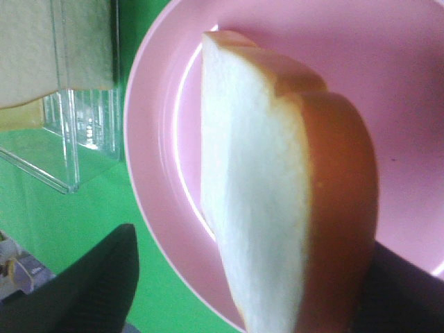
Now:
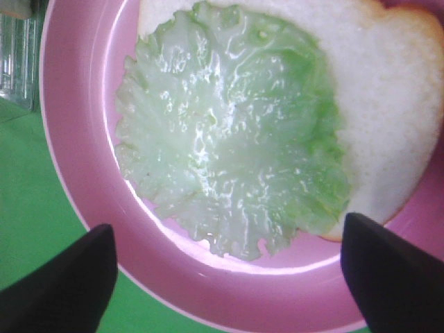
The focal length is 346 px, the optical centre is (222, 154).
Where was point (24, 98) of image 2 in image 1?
[113, 151]
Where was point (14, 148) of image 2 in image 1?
[108, 191]
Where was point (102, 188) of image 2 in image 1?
[180, 227]
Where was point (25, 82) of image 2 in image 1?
[113, 138]
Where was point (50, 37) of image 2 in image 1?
[130, 109]
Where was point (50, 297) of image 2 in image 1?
on the gripper
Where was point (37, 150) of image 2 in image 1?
[126, 193]
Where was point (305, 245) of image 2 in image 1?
hidden
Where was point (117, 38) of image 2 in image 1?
[183, 101]
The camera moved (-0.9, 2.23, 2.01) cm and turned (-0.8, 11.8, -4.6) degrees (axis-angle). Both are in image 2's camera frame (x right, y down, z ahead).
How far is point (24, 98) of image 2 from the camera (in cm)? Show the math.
Same point in image 1: (113, 151)
Lens distortion: small
Without the rotation = (113, 151) rotated by (0.8, -11.8, 4.6) degrees = (29, 133)
Disparity in y = 133 − 98 = 35 px
Pixels from centre = 133 − 154 = -21 px
Depth = (focal length × move down − pixels from centre × move ahead) ÷ disparity = (346 × 2.23 − (-21) × 2.01) ÷ 35 = (771.58 − (-42.21)) ÷ 35 = 813.79 ÷ 35 = 23.3 cm
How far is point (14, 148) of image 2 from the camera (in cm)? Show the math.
Same point in image 1: (108, 191)
Lens distortion: small
Without the rotation = (108, 191) rotated by (0.8, -11.8, 4.6) degrees = (19, 176)
Disparity in y = 176 − 148 = 28 px
Pixels from centre = 176 − 154 = 22 px
Depth = (focal length × move down − pixels from centre × move ahead) ÷ disparity = (346 × 2.23 − 22 × 2.01) ÷ 28 = (771.58 − 44.22) ÷ 28 = 727.36 ÷ 28 = 26.0 cm
